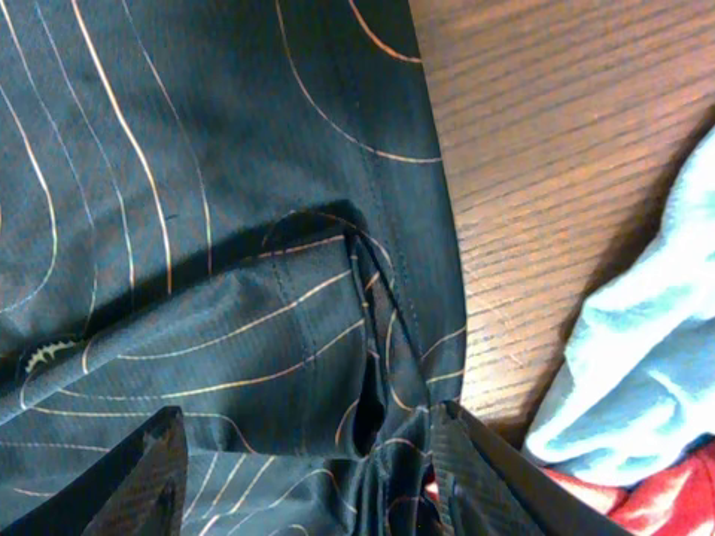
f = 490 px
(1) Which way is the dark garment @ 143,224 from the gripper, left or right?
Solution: left
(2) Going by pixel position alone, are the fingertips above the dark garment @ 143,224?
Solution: Nope.
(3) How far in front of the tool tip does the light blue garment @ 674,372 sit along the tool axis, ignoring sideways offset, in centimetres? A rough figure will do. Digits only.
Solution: 4
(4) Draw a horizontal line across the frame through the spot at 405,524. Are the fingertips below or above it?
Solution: Above.
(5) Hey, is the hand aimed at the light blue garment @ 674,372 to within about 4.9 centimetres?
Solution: Nope.
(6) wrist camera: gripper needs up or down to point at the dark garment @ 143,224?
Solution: up
